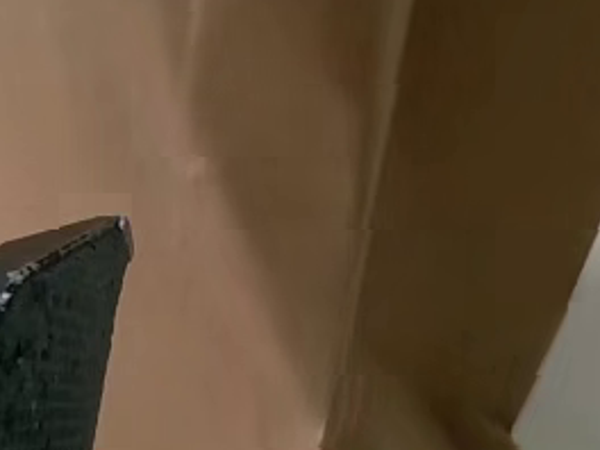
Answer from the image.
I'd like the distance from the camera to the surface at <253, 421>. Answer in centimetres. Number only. 15.4
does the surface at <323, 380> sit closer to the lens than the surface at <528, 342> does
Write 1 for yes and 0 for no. 1
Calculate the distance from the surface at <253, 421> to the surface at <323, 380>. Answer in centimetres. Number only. 2.0
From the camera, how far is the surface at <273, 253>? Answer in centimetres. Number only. 13.4
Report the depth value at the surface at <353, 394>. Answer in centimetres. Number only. 17.2
